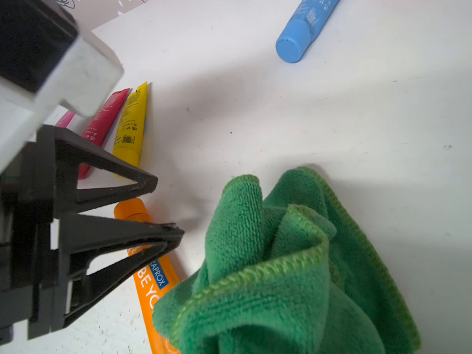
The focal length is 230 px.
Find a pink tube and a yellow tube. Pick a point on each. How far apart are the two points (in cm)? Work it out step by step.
Pink tube: at (95, 129), depth ≈ 28.0 cm
Yellow tube: at (128, 140), depth ≈ 24.2 cm
Offset in the image plane ≈ 6.2 cm
Depth offset = 28.0 − 24.2 = 3.8 cm
Distance = √(offset in the image plane² + depth offset²) = √(6.2² + 3.8²) = 7.3 cm
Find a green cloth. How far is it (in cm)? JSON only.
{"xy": [290, 304], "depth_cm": 5.9}
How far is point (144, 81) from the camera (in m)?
0.292
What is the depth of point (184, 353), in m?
0.063
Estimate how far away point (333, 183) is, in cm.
14.8
